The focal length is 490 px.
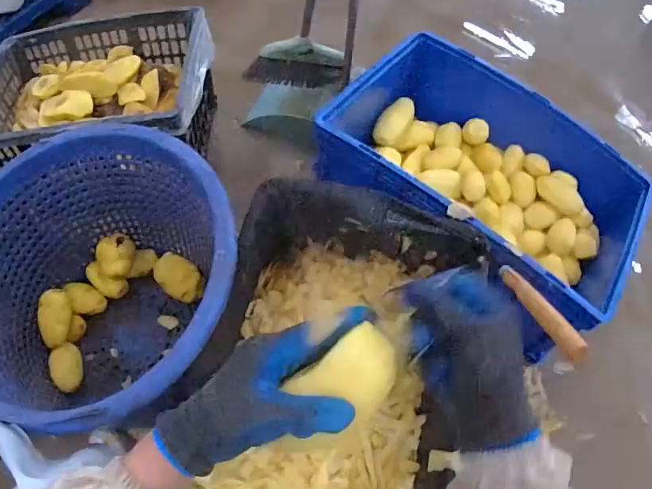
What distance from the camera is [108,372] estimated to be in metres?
0.83

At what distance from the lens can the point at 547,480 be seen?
293 mm

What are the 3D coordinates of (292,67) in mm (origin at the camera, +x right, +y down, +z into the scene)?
(-75, -431, 1136)

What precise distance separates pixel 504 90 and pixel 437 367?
0.84 metres

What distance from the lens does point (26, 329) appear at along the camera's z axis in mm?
762

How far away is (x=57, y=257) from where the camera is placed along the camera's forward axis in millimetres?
831

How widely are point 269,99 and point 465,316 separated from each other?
3.277ft

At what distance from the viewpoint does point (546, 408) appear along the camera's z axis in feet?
3.02

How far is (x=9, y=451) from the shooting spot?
1.251 ft

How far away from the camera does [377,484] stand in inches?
25.09

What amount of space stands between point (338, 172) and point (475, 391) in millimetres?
589

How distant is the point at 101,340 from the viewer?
88.6cm

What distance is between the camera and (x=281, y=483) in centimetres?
55.5

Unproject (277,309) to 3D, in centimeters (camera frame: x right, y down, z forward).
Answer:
(-7.7, 10.3, 78.1)

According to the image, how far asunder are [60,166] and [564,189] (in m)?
0.99

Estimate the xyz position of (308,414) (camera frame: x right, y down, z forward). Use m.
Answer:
(-0.011, 0.114, 0.317)

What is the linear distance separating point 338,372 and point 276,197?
42.0cm
